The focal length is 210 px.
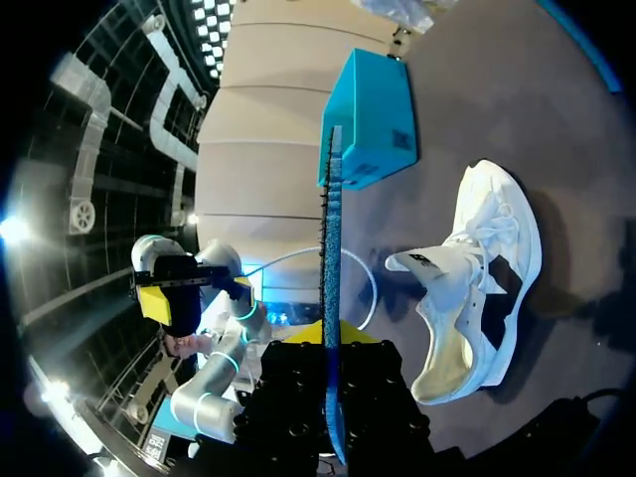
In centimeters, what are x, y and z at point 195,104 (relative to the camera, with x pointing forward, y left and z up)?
(413.5, 403.3, 411.4)

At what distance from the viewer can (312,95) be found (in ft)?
5.768

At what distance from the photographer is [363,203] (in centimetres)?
66.8

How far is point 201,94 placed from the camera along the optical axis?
4.057 m

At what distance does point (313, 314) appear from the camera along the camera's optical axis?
223.6 cm

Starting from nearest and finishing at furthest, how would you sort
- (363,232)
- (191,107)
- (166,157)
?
1. (363,232)
2. (166,157)
3. (191,107)

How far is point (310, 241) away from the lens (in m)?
2.001

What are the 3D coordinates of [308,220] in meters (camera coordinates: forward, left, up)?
(1.933, 0.221, 0.228)

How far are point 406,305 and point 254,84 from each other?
238.5 cm

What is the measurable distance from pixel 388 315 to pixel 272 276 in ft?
5.336

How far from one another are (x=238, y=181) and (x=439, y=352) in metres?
1.892

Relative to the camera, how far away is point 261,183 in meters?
1.729

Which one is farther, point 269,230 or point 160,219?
point 160,219

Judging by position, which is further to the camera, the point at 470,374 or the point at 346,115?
the point at 346,115

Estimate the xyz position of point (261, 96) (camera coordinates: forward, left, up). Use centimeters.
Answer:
(163.3, 70.6, 148.1)

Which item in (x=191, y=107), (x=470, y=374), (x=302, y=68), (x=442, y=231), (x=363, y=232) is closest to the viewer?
(x=470, y=374)

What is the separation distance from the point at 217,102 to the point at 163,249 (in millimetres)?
2135

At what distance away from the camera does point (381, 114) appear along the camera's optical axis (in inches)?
13.88

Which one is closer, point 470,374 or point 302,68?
point 470,374

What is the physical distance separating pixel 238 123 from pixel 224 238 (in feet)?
3.586

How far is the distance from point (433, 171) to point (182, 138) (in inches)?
255.70

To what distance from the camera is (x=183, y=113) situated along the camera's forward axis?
150.66 inches

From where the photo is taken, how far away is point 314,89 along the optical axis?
70.15 inches
